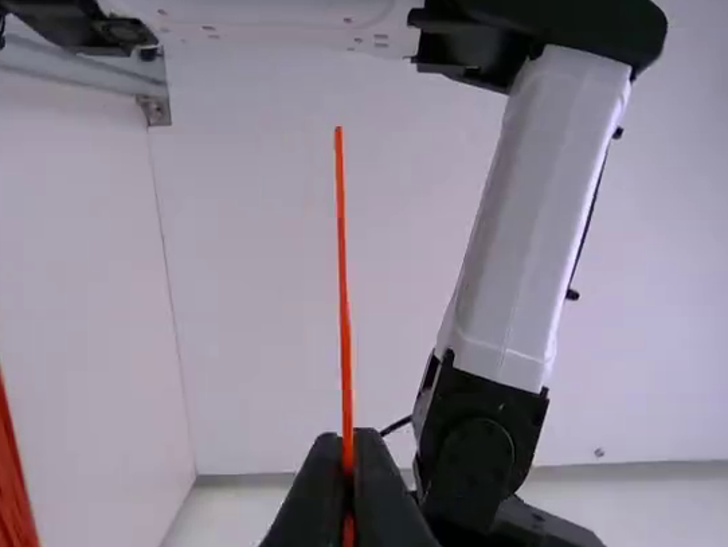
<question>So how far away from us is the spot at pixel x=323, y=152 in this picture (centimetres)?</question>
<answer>That's 80.2 centimetres.</answer>
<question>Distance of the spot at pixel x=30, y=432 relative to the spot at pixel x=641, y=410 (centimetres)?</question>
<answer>Roughly 89.8 centimetres.</answer>
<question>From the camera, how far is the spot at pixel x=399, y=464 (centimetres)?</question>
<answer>Depth: 93.7 centimetres.</answer>
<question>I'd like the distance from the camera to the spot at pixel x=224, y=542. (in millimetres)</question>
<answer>The spot at pixel x=224, y=542 sits about 819 millimetres away.</answer>
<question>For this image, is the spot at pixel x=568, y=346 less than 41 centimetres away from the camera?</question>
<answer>No.</answer>
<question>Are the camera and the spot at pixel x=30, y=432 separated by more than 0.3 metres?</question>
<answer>Yes.</answer>
